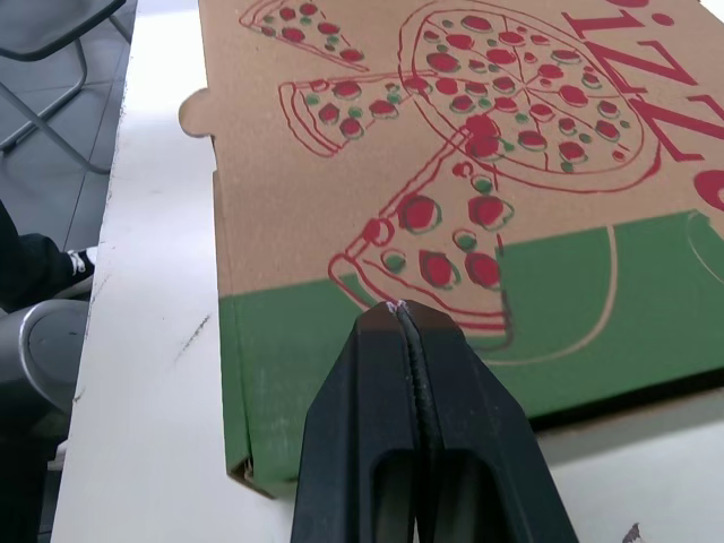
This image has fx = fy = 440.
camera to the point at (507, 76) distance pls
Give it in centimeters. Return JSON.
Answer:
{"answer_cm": 16.3}
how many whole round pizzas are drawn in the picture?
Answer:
just one
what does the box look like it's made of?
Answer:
cardboard
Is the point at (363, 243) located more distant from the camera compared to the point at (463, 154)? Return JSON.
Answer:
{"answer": false}
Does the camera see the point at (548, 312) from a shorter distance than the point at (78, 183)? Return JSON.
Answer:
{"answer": true}
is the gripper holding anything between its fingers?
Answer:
no, it looks empty
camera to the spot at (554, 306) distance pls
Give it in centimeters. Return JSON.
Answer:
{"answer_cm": 10.9}
